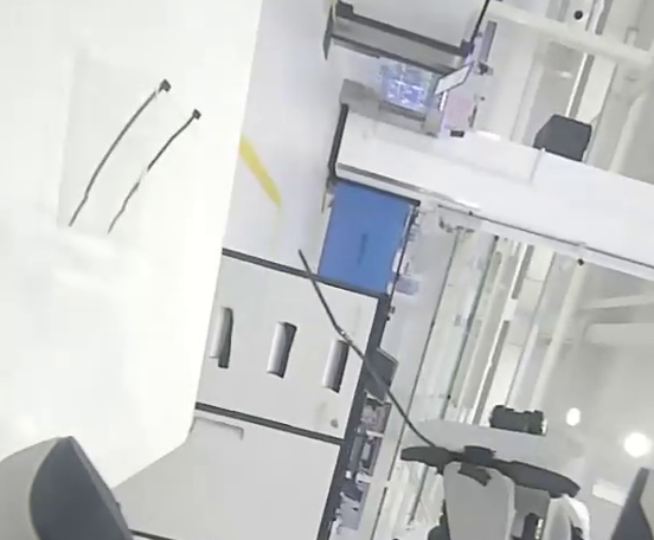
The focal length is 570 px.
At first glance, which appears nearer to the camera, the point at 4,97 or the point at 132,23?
the point at 4,97

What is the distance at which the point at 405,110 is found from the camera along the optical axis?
4171 millimetres

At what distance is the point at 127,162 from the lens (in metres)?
0.444

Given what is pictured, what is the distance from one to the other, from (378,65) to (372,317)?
11.255 ft

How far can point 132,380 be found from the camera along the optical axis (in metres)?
0.489

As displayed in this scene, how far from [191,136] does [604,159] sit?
4881 mm

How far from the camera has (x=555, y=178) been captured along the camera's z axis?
3.288m

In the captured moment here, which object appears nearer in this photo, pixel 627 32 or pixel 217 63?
pixel 217 63

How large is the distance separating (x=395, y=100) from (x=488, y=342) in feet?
7.227

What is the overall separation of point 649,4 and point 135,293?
544.9 cm

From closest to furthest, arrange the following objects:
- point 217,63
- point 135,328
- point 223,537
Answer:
point 135,328 → point 217,63 → point 223,537

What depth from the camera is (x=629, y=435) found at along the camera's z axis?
12.465 feet

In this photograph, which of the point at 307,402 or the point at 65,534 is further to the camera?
the point at 307,402

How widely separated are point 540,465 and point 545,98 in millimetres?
5194

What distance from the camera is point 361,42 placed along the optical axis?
13.653 ft

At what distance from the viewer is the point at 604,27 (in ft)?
15.611

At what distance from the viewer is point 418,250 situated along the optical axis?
5.004 m

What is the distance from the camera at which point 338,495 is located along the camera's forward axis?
3.784 feet

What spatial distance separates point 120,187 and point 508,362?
5071 mm

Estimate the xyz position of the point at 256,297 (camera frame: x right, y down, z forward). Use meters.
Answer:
(-0.150, 0.062, 1.204)

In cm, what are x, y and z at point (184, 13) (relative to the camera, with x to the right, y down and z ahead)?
(-10.9, -18.9, 50.6)

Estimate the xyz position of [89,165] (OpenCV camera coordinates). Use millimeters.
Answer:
(-150, -61, 388)

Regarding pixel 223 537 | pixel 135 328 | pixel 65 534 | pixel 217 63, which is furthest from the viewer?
pixel 223 537
